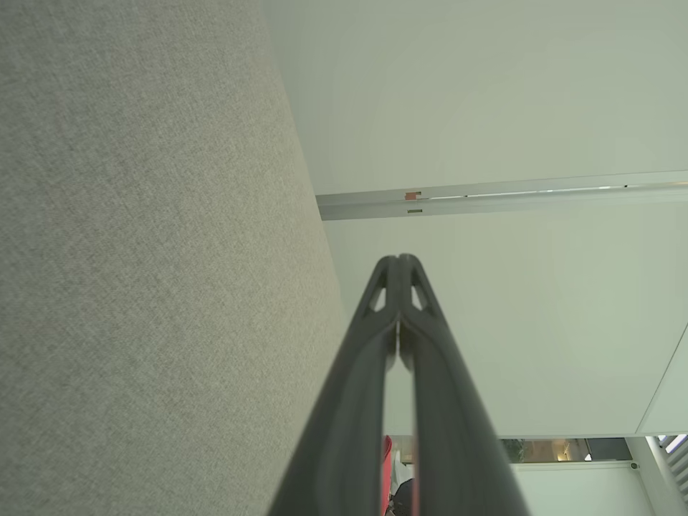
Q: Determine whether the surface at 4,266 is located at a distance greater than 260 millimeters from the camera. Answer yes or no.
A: No
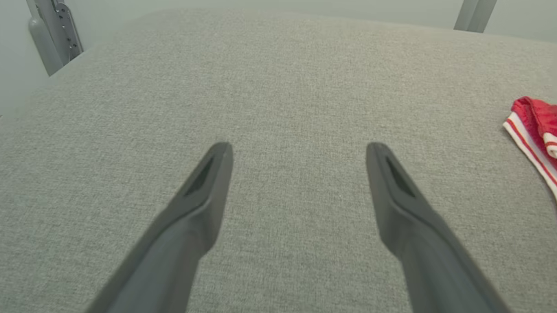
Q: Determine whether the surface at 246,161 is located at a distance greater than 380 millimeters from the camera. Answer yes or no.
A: No
